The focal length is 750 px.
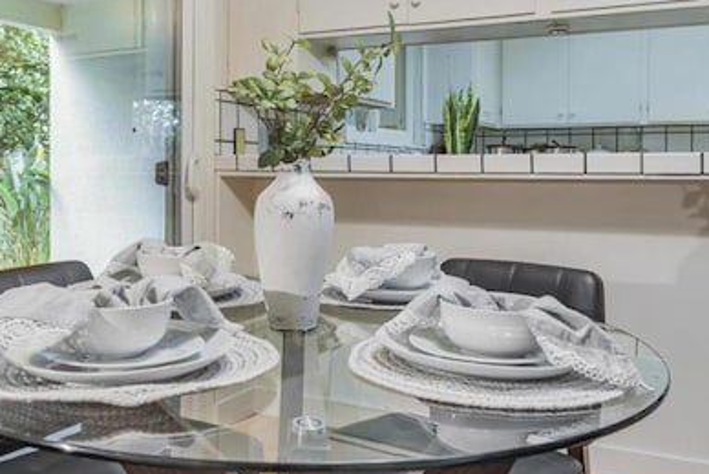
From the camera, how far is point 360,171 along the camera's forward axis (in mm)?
2688

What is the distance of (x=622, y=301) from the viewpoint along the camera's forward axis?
259 cm

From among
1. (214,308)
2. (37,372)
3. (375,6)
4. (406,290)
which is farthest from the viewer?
(375,6)

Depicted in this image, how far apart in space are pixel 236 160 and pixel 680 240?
1.61 metres

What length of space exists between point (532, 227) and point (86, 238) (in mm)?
1530

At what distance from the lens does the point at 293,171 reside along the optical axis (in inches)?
51.7

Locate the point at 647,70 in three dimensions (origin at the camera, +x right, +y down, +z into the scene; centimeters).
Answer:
(162, -93, 419)

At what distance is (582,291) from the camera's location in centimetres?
174

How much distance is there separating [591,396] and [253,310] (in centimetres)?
75

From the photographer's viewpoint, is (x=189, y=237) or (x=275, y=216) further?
(x=189, y=237)

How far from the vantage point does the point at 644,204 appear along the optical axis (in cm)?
253

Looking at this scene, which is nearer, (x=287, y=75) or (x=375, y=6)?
(x=287, y=75)

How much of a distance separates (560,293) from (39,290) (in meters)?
1.14

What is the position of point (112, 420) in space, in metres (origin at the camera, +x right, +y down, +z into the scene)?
(-0.28, 0.21, 0.86)

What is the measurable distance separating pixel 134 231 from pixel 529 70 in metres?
2.80

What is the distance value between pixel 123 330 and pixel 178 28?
2.06 meters

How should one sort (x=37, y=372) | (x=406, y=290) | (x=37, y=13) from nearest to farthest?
(x=37, y=372), (x=406, y=290), (x=37, y=13)

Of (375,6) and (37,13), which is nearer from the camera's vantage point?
(37,13)

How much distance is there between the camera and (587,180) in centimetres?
253

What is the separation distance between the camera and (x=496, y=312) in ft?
3.37

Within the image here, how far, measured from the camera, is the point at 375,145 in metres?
3.39

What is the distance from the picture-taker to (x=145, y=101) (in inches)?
103

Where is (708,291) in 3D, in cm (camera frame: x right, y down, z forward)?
(113, 17, 248)
